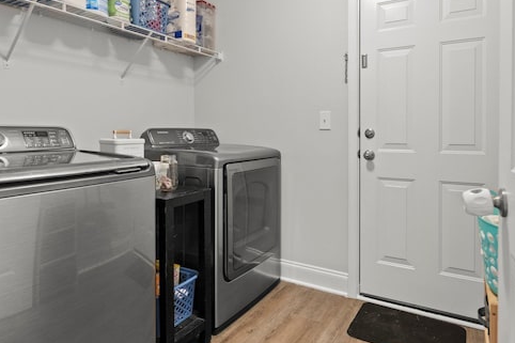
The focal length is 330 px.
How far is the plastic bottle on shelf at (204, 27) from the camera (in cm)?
260.4
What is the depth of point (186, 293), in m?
1.69
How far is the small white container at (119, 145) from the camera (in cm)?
173.2
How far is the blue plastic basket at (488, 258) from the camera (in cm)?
105.8
